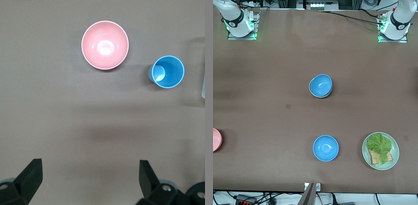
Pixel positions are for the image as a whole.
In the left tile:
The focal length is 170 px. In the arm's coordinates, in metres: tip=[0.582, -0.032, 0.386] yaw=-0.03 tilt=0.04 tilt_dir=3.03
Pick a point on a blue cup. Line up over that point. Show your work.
Blue cup: pixel (167, 71)
Where the gripper would land: (103, 108)
Error right in the picture ≈ 0.198 m
Error up in the picture ≈ 0.115 m
Picture right, in the arm's axes = (cos(yaw), sin(yaw)) = (cos(-0.03), sin(-0.03)) = (1.000, -0.030)
Picture up, in the arm's axes = (-sin(yaw), cos(yaw)) = (0.030, 1.000)
Move = error right × picture right + error up × picture up = 0.198 × (1.000, -0.030) + 0.115 × (0.030, 1.000) = (0.201, 0.109) m
New position = tip + move = (0.582, -0.032) + (0.201, 0.109) = (0.783, 0.077) m
Distance to move = √(0.201² + 0.109²) = 0.229 m
Already lined up (within 0.02 m)? 0.229 ≥ 0.02, so no
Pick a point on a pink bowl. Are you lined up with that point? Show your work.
Pink bowl: pixel (104, 45)
Where the gripper would land: (103, 108)
Error right in the picture ≈ 0.005 m
Error up in the picture ≈ 0.200 m
Picture right, in the arm's axes = (cos(yaw), sin(yaw)) = (cos(-0.03), sin(-0.03)) = (1.000, -0.030)
Picture up, in the arm's axes = (-sin(yaw), cos(yaw)) = (0.030, 1.000)
Move = error right × picture right + error up × picture up = 0.005 × (1.000, -0.030) + 0.200 × (0.030, 1.000) = (0.011, 0.200) m
New position = tip + move = (0.582, -0.032) + (0.011, 0.200) = (0.593, 0.168) m
Distance to move = √(0.011² + 0.200²) = 0.200 m
Lined up (within 0.02 m)? 0.200 ≥ 0.02, so no
